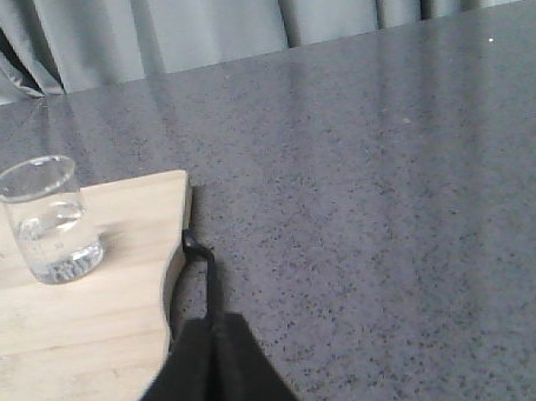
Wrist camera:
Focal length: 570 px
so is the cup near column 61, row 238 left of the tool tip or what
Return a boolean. True
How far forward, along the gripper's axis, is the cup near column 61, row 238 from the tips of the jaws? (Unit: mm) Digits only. 206
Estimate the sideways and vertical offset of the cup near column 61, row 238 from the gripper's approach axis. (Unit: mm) left 88, down 65
